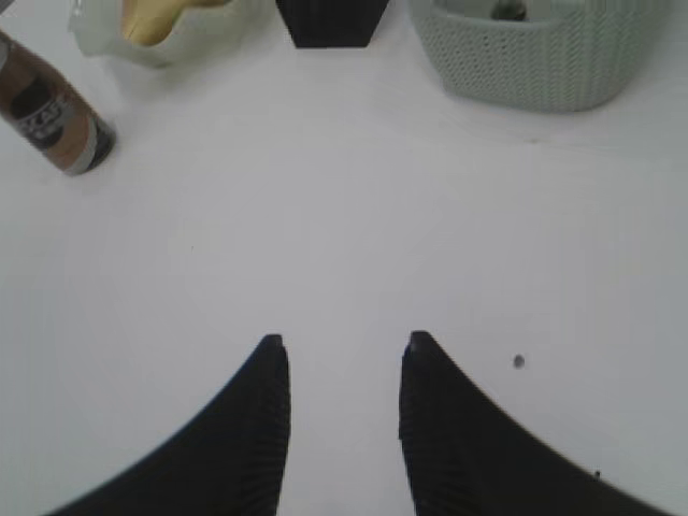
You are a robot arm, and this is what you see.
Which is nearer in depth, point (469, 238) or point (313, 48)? point (469, 238)
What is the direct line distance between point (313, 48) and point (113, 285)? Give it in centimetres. 25.7
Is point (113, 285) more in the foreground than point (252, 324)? No
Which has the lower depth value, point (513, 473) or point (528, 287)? point (513, 473)
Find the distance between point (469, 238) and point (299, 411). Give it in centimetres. 13.9
